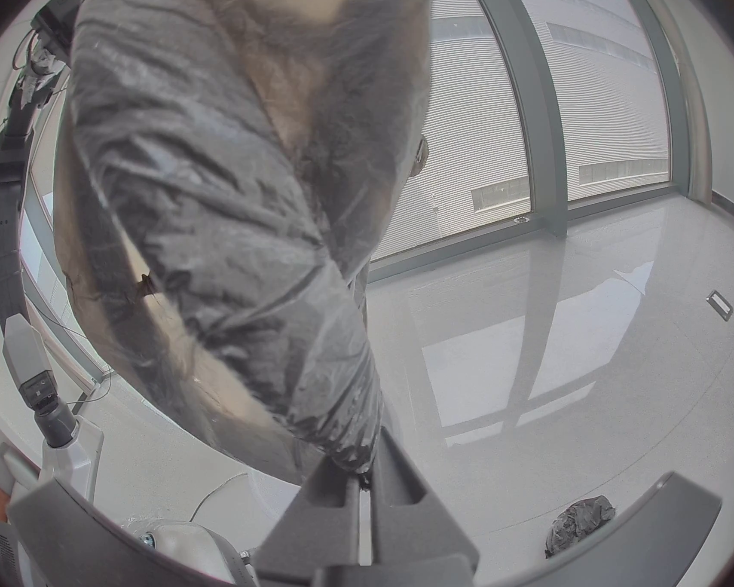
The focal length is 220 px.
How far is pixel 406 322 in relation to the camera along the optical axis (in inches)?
28.23

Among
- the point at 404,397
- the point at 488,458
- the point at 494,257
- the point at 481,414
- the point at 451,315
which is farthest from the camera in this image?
the point at 494,257

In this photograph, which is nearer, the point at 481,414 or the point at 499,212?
the point at 481,414

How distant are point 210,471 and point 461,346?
2.797 ft

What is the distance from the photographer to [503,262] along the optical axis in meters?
0.767

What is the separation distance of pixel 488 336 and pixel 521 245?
51.0cm

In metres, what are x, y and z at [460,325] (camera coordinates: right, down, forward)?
(0.277, 0.092, 0.621)

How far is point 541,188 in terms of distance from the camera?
75.7 centimetres

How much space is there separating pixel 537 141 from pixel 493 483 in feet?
3.638

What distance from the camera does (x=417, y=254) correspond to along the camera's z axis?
91.4 cm

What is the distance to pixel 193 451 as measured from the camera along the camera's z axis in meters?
0.537

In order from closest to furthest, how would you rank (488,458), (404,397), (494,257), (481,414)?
(488,458), (481,414), (404,397), (494,257)

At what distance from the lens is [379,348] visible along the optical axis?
67.3 centimetres

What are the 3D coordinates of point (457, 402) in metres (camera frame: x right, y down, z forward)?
(0.206, 0.243, 0.448)

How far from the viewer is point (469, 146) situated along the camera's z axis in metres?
0.762

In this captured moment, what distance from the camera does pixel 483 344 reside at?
0.540 metres

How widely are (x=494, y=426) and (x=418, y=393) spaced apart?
0.630 ft

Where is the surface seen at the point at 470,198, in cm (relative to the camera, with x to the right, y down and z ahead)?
(44.8, -41.3, 87.2)

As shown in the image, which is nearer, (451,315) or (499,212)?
(451,315)

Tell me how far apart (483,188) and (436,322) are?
0.637 meters

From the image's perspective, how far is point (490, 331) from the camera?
0.562 meters

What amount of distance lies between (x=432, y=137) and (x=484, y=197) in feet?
1.121
